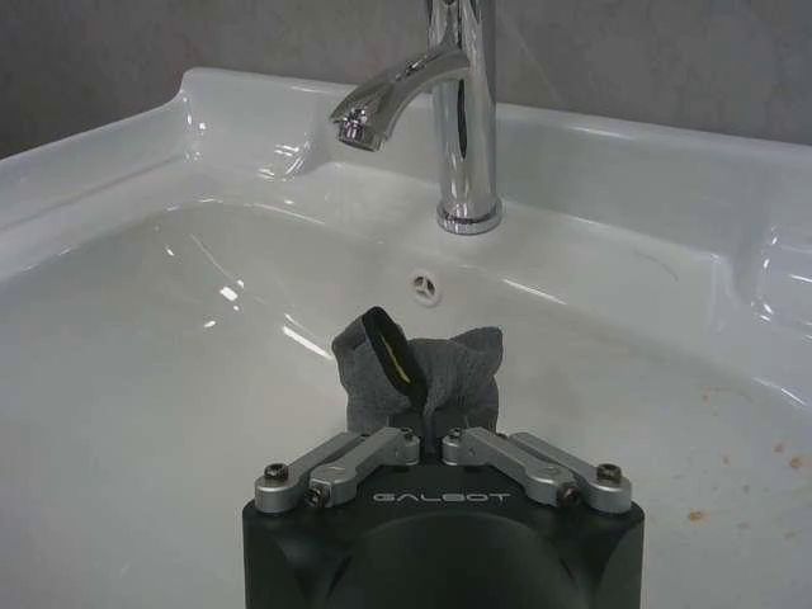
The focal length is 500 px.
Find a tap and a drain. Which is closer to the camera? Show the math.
Tap: at (458, 66), depth ≈ 29.8 cm
Drain: at (426, 294), depth ≈ 37.0 cm
Compare the depths: 29.8 < 37.0
Answer: tap
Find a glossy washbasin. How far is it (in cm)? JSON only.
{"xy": [193, 244], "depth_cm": 46.5}
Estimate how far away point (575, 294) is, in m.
0.31
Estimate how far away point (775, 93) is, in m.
0.29
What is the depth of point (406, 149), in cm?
43.6
